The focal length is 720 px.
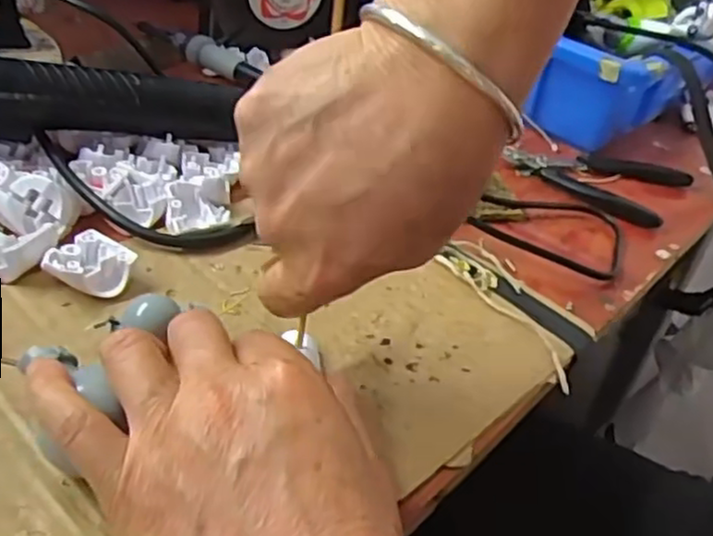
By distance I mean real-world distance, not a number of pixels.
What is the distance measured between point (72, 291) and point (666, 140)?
49.8 cm

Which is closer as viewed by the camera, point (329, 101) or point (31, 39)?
point (329, 101)

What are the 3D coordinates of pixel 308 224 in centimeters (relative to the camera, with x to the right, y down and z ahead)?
(-1.6, -1.4, 23.5)

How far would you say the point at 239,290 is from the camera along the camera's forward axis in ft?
1.15

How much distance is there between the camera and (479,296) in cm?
37.4

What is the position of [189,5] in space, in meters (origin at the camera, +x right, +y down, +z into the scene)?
(-0.163, -0.257, 0.706)

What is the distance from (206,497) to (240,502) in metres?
0.01

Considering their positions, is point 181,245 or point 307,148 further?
point 181,245

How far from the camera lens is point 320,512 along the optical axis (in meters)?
0.20

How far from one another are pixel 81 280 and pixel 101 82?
13.8 cm

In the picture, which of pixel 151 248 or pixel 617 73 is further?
pixel 617 73

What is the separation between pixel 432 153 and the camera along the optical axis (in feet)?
0.73

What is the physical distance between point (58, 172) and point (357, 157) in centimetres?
23.2

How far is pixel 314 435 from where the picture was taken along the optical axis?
0.711 feet

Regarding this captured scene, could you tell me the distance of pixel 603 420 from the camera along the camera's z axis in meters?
0.74

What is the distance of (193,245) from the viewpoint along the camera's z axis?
1.198ft

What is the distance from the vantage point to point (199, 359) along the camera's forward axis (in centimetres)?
23.7

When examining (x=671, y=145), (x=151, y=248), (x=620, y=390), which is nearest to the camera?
(x=151, y=248)

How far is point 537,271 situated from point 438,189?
0.20 m

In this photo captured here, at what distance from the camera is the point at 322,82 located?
229 millimetres

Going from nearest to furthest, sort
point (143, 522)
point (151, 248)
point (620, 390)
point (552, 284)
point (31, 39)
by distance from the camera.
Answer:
point (143, 522)
point (151, 248)
point (552, 284)
point (31, 39)
point (620, 390)

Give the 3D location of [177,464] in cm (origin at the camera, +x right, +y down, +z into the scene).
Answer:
(-5.3, 5.8, 21.2)

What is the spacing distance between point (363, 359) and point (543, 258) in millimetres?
145
